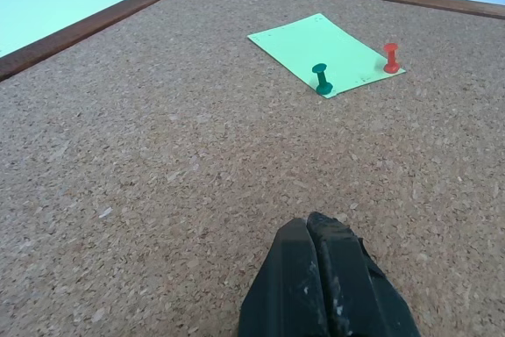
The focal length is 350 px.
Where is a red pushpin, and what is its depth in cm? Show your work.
Location: (391, 57)
Opposite edges: (391, 43), (392, 73)
Size in the image = √((392 - 391)² + (73 - 43)²) = 30 px
Physical size ≈ 1.4 cm
Depth = focal length · physical size / size in the image = 350 · 1.4 / 30 = 16.3 cm
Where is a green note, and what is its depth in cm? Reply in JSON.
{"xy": [319, 52], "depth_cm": 18.5}
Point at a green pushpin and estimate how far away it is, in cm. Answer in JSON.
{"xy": [322, 79], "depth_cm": 15.7}
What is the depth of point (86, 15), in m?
0.219
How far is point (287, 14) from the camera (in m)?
0.222
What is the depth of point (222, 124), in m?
0.144
